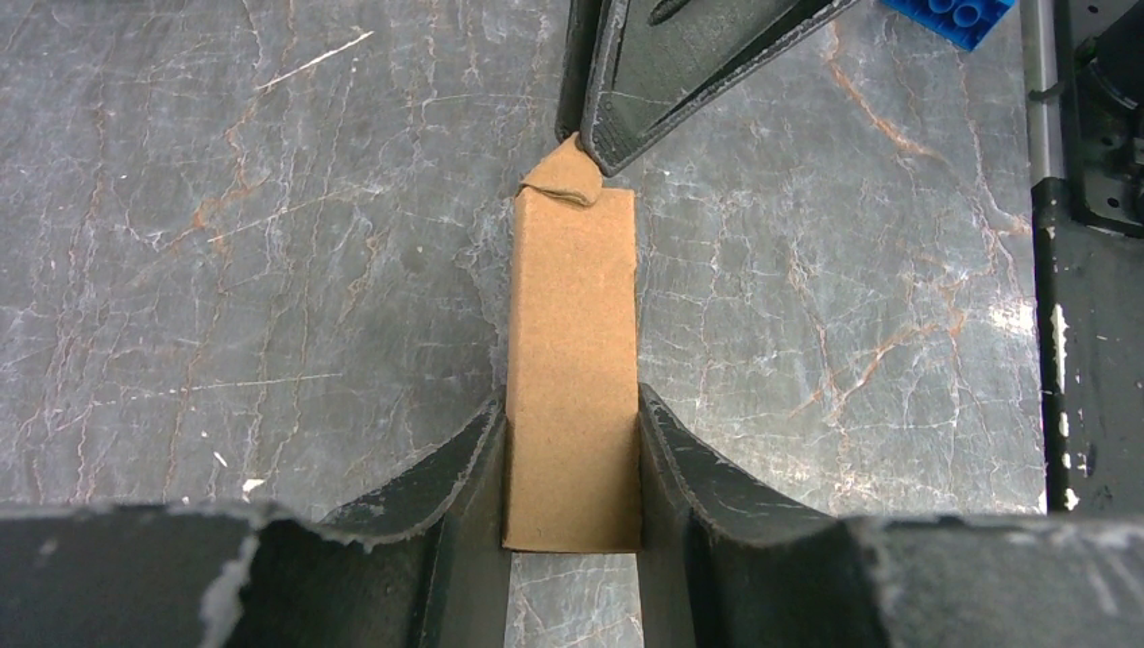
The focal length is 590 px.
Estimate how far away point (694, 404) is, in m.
0.257
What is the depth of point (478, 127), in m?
0.300
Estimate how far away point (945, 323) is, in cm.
27.9
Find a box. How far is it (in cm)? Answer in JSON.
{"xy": [572, 365], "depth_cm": 12.2}
